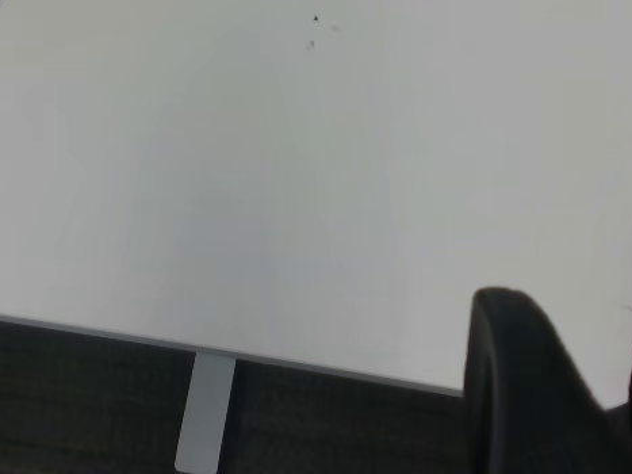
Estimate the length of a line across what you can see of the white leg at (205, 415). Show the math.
Actual size ~ 5.7 cm
Edges: (184, 411), (225, 419)
Size in the image = sqrt((225 - 184)**2 + (419 - 411)**2) = 42 px
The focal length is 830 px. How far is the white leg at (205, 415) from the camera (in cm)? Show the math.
Depth = focal length * actual size / size in the image = 830 * 5.7 / 42 = 112.6 cm
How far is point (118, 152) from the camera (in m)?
0.534
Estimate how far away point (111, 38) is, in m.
0.573
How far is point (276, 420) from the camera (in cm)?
113.2
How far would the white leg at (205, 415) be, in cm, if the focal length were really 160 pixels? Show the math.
Depth = focal length * actual size / size in the image = 160 * 5.7 / 42 = 21.7 cm
